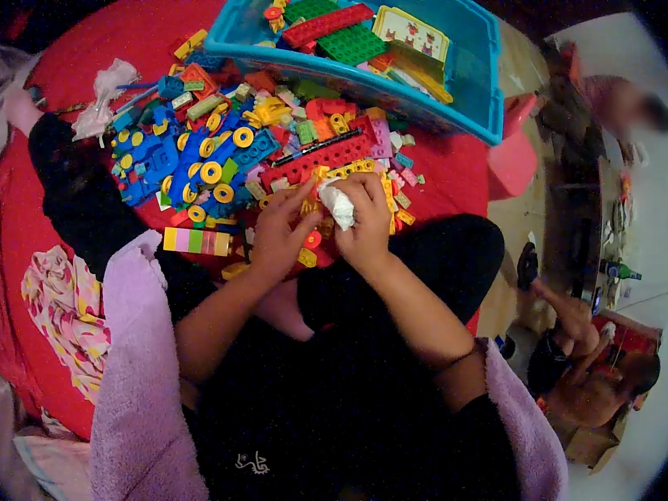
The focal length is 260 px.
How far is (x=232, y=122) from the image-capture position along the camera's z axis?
31.5cm

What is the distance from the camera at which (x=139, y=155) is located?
292 mm

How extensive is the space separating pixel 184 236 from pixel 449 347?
384 mm

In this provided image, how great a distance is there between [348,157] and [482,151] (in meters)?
0.317

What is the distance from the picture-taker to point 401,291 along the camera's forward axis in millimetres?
303

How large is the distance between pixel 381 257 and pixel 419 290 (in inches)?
2.68

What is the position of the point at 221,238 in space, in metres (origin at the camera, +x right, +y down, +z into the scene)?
(-0.155, -0.017, 0.332)

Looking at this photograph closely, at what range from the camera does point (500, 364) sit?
0.822ft

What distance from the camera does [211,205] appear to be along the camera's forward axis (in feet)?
1.123

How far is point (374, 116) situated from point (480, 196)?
0.279m

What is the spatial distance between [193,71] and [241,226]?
0.272 metres

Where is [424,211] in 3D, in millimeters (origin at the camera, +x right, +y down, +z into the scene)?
(164, -70, 443)

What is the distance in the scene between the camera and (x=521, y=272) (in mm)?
1356

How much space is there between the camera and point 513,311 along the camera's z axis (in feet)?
4.727

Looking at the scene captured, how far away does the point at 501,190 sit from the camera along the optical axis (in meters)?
0.772

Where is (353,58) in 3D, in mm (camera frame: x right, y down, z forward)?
(32, -294, 314)

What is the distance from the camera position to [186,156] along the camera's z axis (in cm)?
29.8
